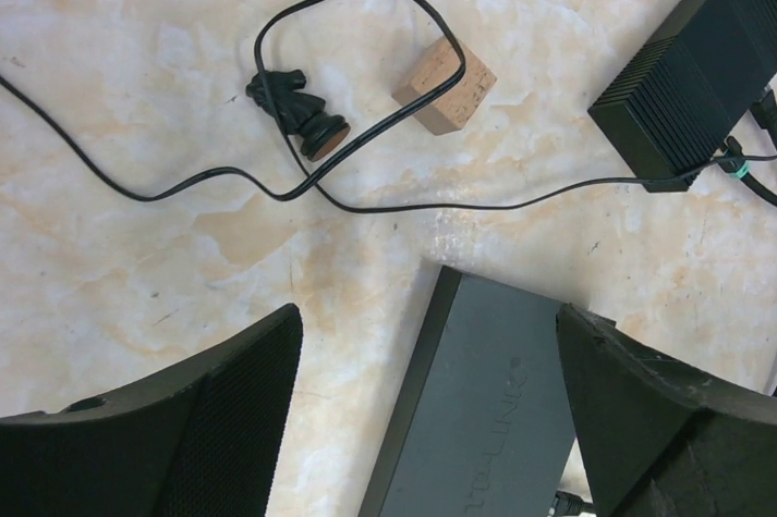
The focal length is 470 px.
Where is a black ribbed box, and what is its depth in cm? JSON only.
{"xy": [678, 98], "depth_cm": 24.8}
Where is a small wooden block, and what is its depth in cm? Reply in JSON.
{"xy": [444, 117], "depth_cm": 20.5}
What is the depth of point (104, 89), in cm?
18.4
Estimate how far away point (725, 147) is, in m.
0.279
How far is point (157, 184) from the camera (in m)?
0.195
